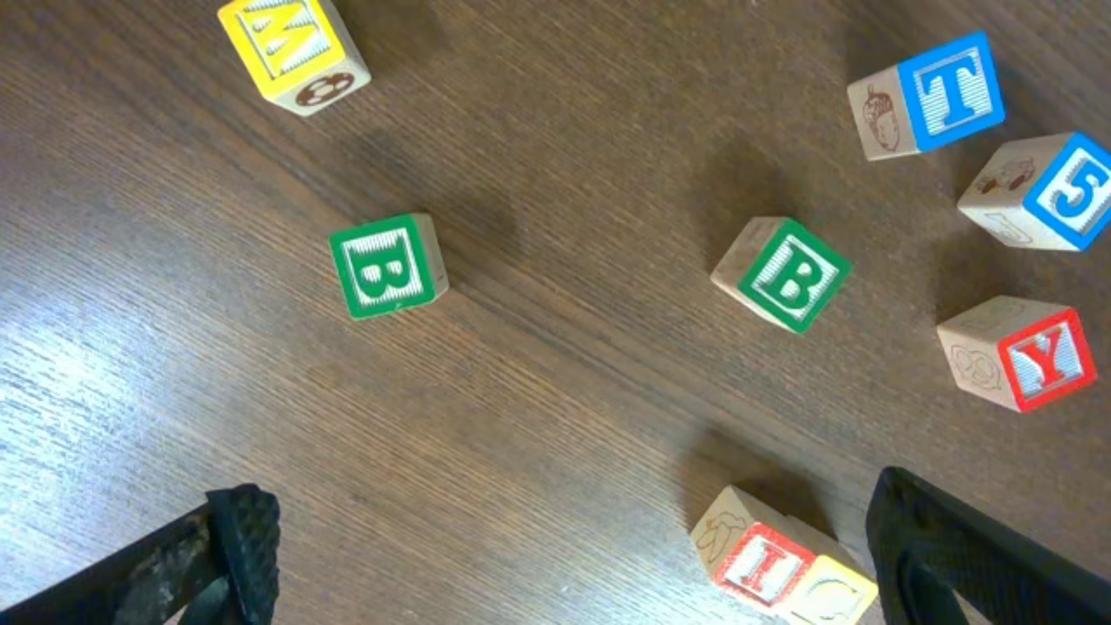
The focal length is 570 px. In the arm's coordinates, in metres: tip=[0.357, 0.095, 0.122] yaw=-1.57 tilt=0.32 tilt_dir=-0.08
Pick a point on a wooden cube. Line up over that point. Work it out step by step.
Wooden cube: pixel (1016, 346)
Where the gripper would land: (544, 352)
Error right in the image ≈ 0.168 m
Error up in the image ≈ 0.009 m
Image right, in the arm's axes = (cos(yaw), sin(yaw)) = (cos(-1.57), sin(-1.57)) = (0.001, -1.000)
Image up, in the arm's axes = (-sin(yaw), cos(yaw)) = (1.000, 0.001)
Move = error right * image right + error up * image up = 0.168 * (0.001, -1.000) + 0.009 * (1.000, 0.001) = (0.009, -0.168) m
New position = tip + move = (0.357, 0.095) + (0.009, -0.168) = (0.366, -0.073) m
Distance to move = sqrt(0.009^2 + (-0.168)^2) = 0.168 m
Lined up already (within 0.02 m)? 0.168 >= 0.02, so no
